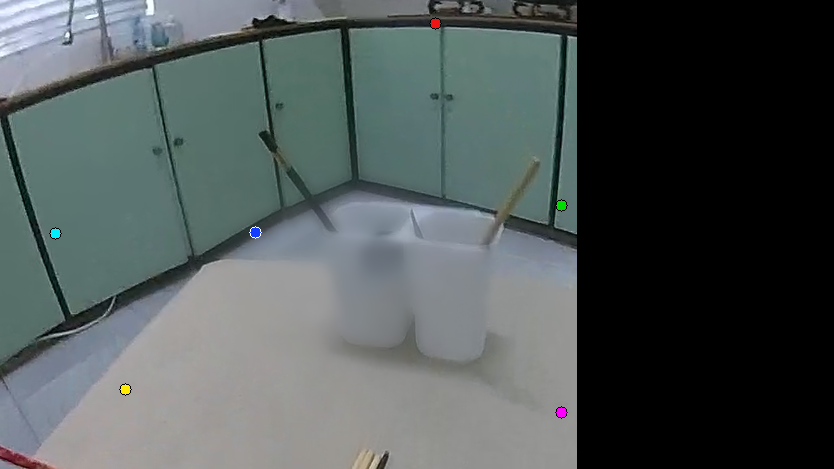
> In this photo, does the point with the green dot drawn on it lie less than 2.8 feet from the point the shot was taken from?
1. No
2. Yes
1
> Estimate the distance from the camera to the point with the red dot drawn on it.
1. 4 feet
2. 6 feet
2
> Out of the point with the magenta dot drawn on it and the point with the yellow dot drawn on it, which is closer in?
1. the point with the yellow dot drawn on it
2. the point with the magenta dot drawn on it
2
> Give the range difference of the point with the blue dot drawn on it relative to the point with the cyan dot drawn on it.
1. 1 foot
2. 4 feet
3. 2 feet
3
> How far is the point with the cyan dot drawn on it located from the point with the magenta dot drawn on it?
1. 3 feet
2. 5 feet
2
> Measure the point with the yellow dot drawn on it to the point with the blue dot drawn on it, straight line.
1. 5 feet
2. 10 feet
1
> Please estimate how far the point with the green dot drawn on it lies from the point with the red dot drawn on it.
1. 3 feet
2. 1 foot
1
